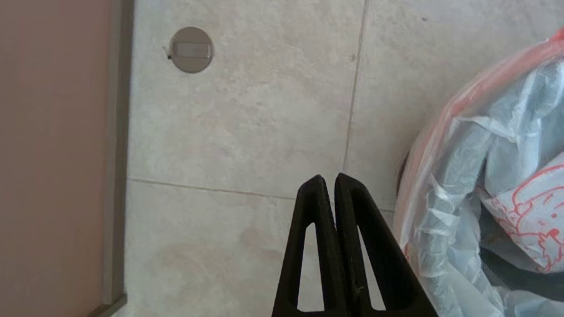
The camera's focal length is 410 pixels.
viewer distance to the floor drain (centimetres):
54.7
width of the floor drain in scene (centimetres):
6.1
